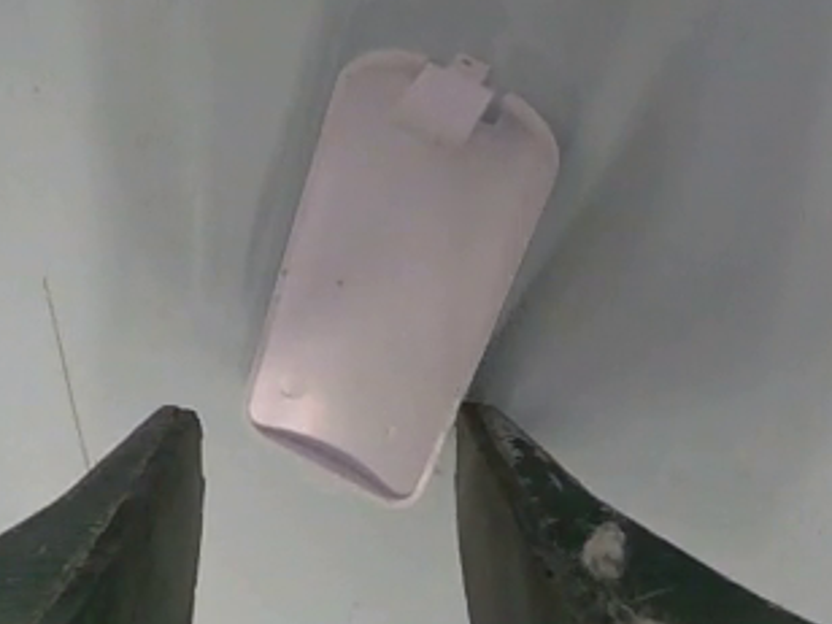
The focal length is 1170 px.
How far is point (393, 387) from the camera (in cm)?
15.1
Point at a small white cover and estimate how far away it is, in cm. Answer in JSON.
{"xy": [430, 168], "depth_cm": 13.5}
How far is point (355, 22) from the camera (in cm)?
13.0
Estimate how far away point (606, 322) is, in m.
0.135
